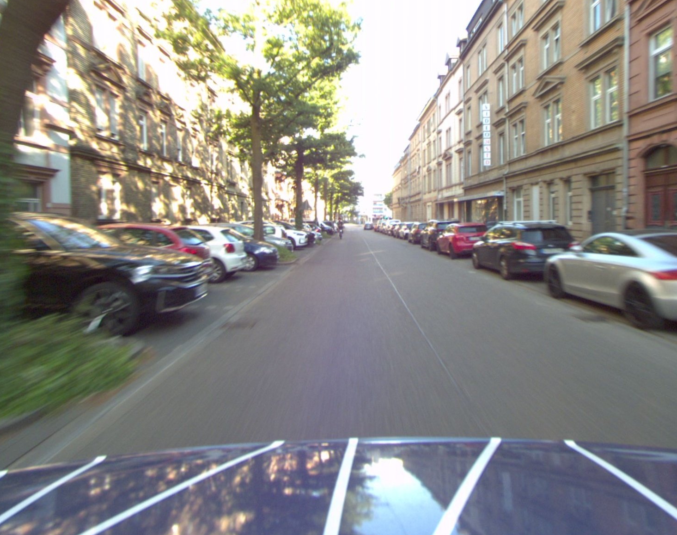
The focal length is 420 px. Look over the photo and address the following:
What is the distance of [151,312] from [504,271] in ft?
27.9

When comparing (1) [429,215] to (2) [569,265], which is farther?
(1) [429,215]

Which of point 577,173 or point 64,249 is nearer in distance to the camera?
point 64,249

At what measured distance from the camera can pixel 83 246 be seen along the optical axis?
6337 millimetres

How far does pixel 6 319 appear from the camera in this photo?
13.9 ft

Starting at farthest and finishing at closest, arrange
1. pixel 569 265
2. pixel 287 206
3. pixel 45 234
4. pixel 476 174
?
1. pixel 287 206
2. pixel 476 174
3. pixel 569 265
4. pixel 45 234

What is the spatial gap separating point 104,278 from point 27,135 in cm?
1214

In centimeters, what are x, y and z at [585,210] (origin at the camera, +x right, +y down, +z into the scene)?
(997, -233, 1640)

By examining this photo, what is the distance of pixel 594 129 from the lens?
1576 cm

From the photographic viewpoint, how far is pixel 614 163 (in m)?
14.2

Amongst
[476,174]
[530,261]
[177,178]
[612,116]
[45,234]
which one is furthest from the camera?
[476,174]

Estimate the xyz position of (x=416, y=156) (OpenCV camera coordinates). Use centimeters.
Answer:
(1180, -1679, 6138)

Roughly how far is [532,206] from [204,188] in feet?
69.5

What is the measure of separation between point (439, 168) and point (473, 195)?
13.8 m

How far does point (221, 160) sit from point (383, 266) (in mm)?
22501

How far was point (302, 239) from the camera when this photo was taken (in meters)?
23.1

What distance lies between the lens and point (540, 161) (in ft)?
66.0

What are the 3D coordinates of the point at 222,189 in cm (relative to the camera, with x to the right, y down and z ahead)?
(-913, -620, 3314)

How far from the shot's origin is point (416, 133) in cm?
6048

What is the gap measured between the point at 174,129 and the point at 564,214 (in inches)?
852

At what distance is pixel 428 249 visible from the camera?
23.5m

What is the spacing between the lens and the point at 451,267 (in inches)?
585

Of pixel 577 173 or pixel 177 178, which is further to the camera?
pixel 177 178
